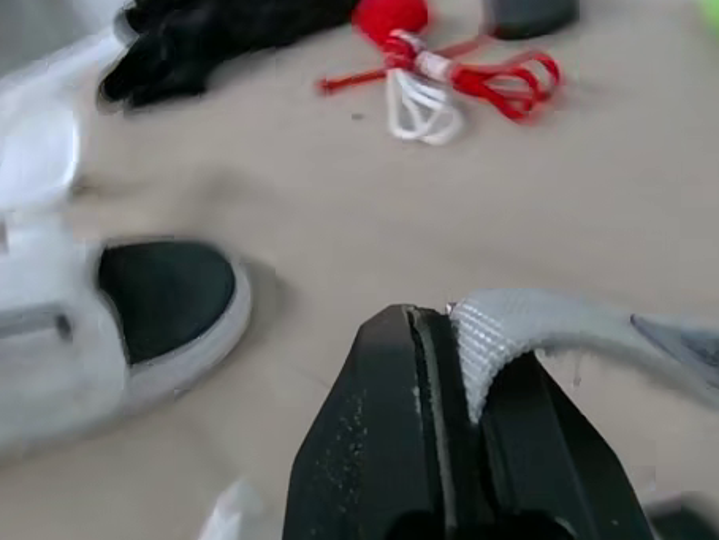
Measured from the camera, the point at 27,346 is 22.6 cm away.
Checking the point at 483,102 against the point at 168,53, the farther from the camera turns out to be the point at 168,53.
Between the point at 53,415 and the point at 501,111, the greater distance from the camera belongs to the point at 501,111.
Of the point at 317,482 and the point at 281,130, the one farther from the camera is the point at 281,130.
